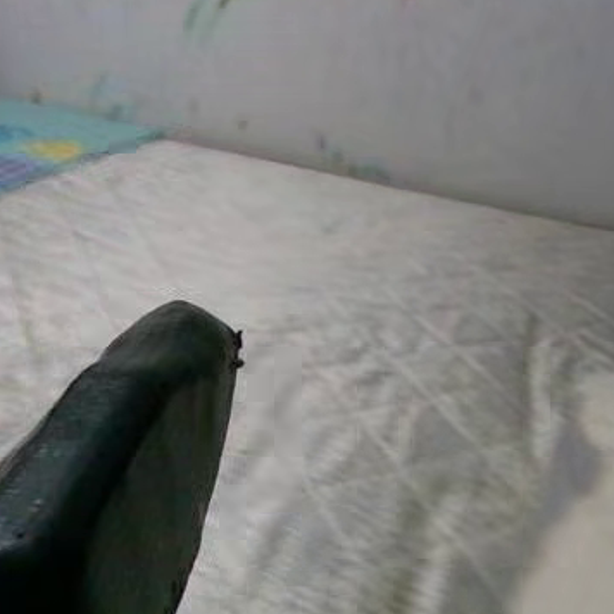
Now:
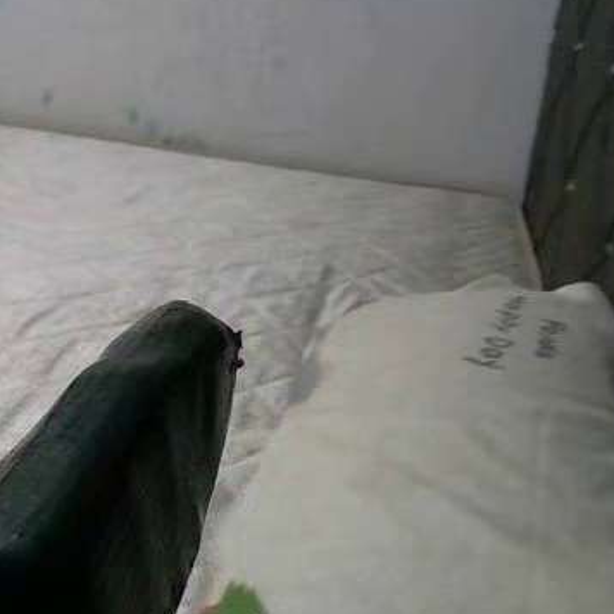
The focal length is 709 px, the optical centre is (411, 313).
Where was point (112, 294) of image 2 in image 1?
[326, 331]
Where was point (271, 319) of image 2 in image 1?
[483, 372]
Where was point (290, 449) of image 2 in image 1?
[597, 555]
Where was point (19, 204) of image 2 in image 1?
[226, 229]
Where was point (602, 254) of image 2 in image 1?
out of view
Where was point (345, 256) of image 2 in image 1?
[547, 305]
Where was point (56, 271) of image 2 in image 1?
[269, 302]
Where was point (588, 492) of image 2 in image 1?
out of view
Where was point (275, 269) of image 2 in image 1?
[479, 315]
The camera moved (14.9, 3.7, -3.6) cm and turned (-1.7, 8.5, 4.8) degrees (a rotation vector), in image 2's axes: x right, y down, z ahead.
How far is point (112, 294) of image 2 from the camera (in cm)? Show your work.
Match in image 1: (326, 331)
Lens distortion: small
Without the rotation = (326, 331) rotated by (1.7, -8.5, -4.8) degrees = (218, 322)
Parallax in x = 218 − 112 = 106 px
Pixels from centre = 218 − 411 = -193 px
Depth = (focal length × move right − pixels from centre × move ahead) ÷ parallax = (709 × 14.9 − (-193) × (-3.6)) ÷ 106 = (10564.1 − 694.8) ÷ 106 = 9869.3 ÷ 106 = 93.1 cm
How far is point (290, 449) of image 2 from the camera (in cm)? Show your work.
Match in image 1: (597, 555)
Lens distortion: small
Without the rotation = (597, 555) rotated by (1.7, -8.5, -4.8) degrees = (505, 514)
Parallax in x = 505 − 290 = 215 px
Pixels from centre = 505 − 411 = 94 px
Depth = (focal length × move right − pixels from centre × move ahead) ÷ parallax = (709 × 14.9 − 94 × (-3.6)) ÷ 215 = (10564.1 − (-338.4)) ÷ 215 = 10902.5 ÷ 215 = 50.7 cm
